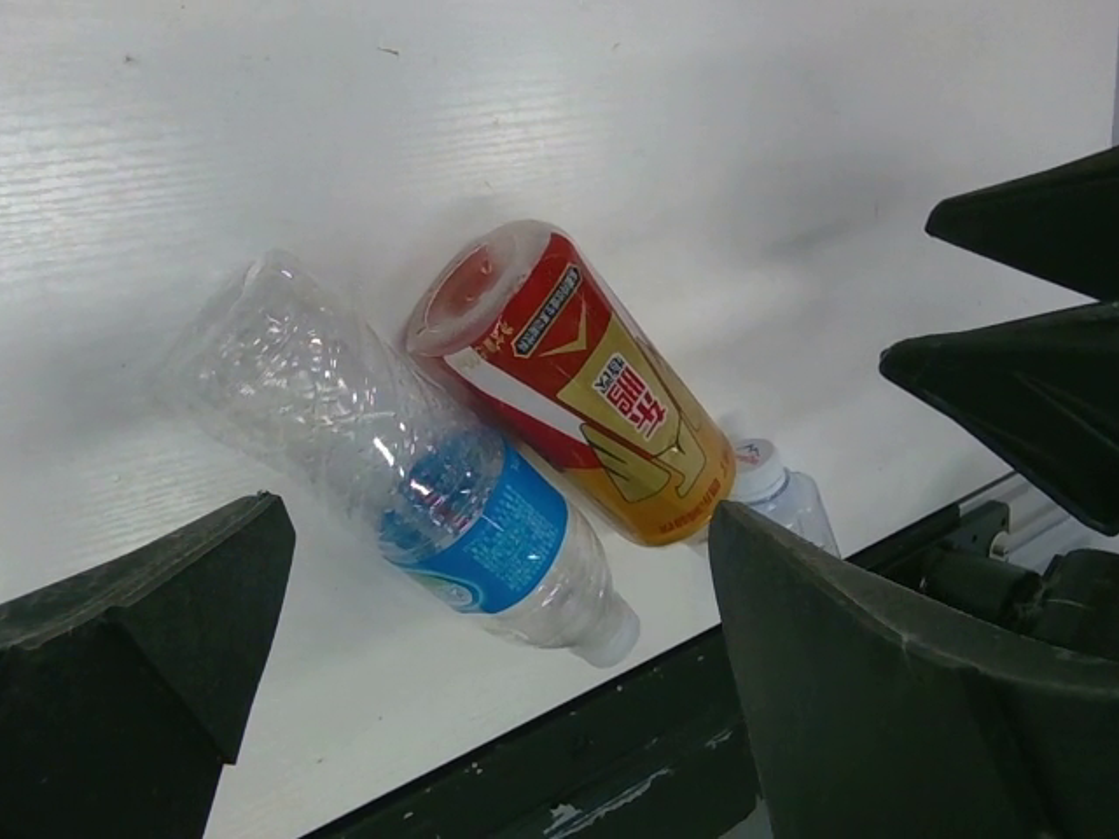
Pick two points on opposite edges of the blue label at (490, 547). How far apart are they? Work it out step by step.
True size ≈ 5.8 cm
Edges: (446, 601), (546, 482)
Size in pixels = sqrt((546 - 446)^2 + (601 - 482)^2) = 155 px
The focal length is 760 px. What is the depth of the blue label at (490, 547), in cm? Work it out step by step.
Depth = focal length * true size / size in pixels = 760 * 5.8 / 155 = 28.4 cm
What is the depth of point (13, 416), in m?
0.24
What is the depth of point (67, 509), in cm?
25.2
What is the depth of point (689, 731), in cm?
43.1
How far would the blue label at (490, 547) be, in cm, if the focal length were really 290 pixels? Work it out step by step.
Depth = focal length * true size / size in pixels = 290 * 5.8 / 155 = 10.9 cm
